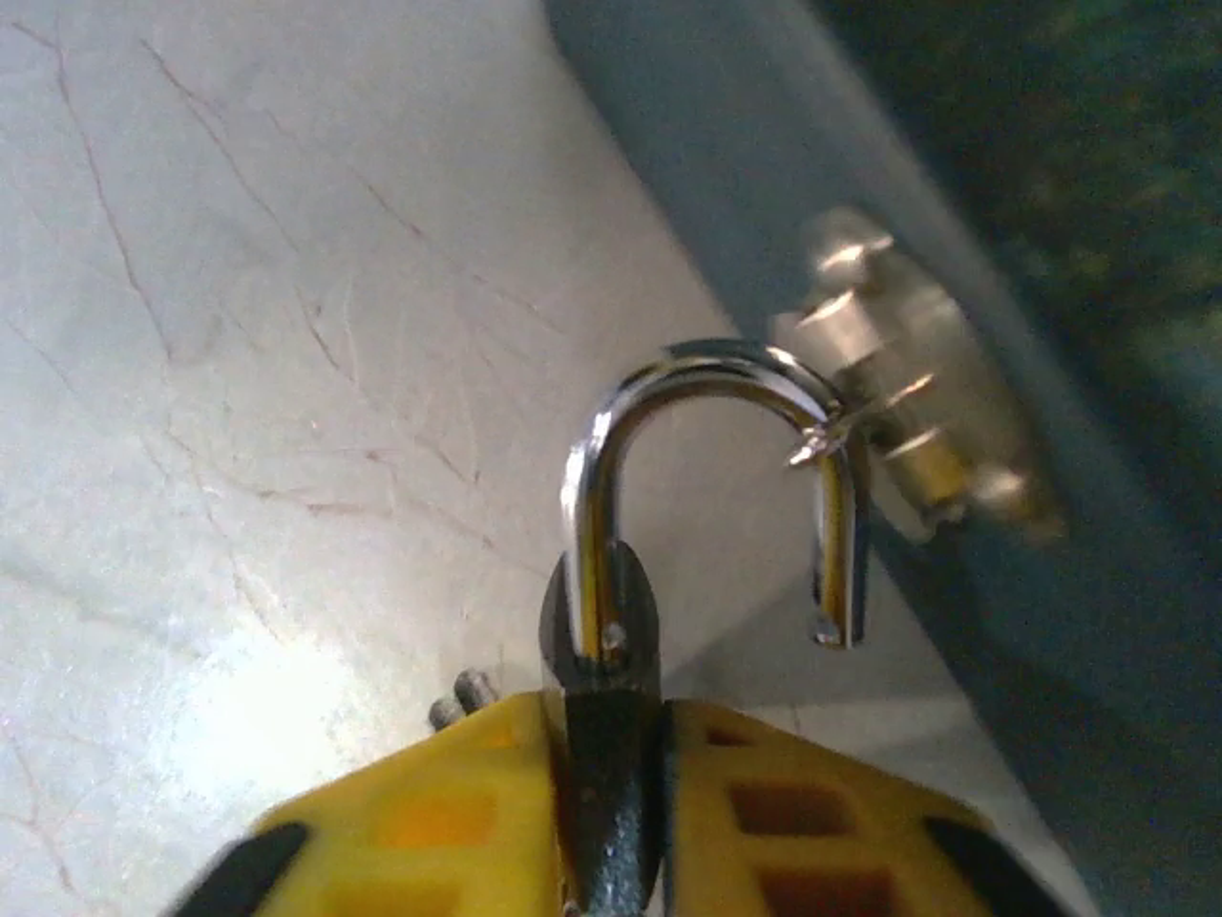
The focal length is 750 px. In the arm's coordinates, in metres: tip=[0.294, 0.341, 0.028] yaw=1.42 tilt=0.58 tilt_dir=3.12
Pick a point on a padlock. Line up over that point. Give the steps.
Padlock: pixel (608, 631)
Going straight down, the gripper lands at: (614, 744)
Gap right in the image ≈ 0.001 m
Gap up in the image ≈ 0.015 m
Image right, in the arm's axes = (cos(yaw), sin(yaw)) = (cos(1.42), sin(1.42)) = (0.150, 0.989)
Image up, in the arm's axes = (-sin(yaw), cos(yaw)) = (-0.989, 0.150)
Move = gap right * image right + gap up * image up = 0.001 * (0.150, 0.989) + 0.015 * (-0.989, 0.150) = (-0.015, 0.003) m
Target = tip + move = (0.294, 0.341) + (-0.015, 0.003) = (0.279, 0.344) m
Length of the move = sqrt((-0.015)^2 + 0.003^2) = 0.015 m
Lined up before the move (within 0.02 m)? 0.015 < 0.02, so yes
